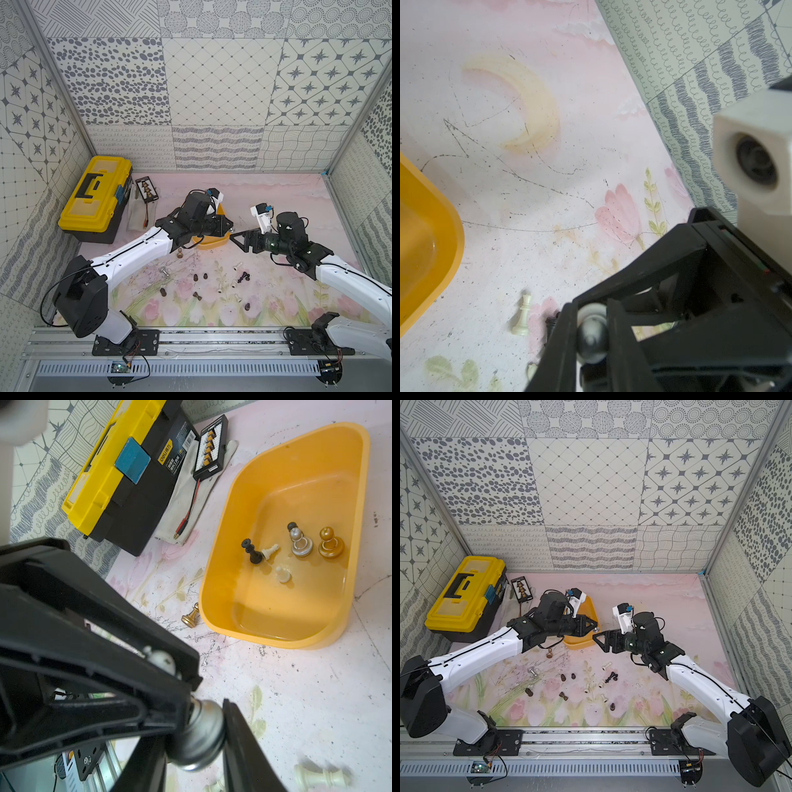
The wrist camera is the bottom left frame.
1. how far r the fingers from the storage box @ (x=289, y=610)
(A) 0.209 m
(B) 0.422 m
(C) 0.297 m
(A) 0.209 m
